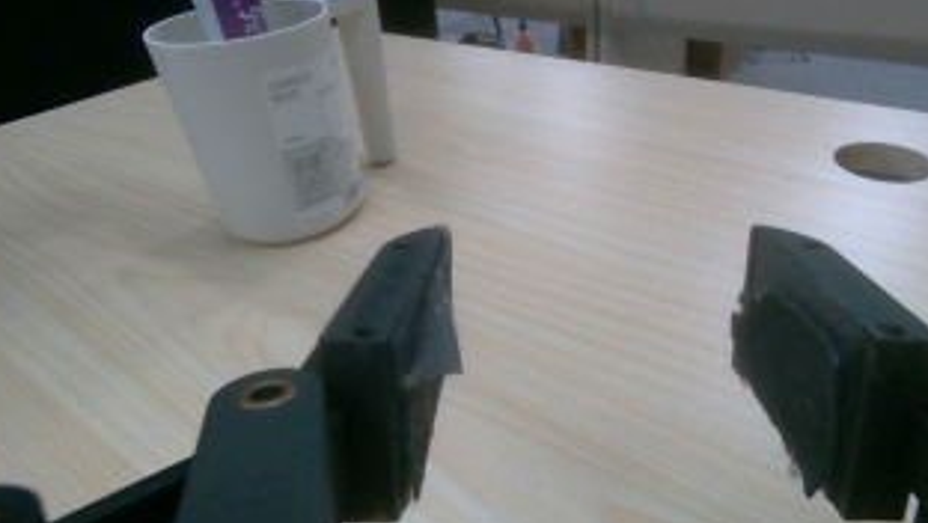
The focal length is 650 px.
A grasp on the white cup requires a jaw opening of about 7.3 centimetres.
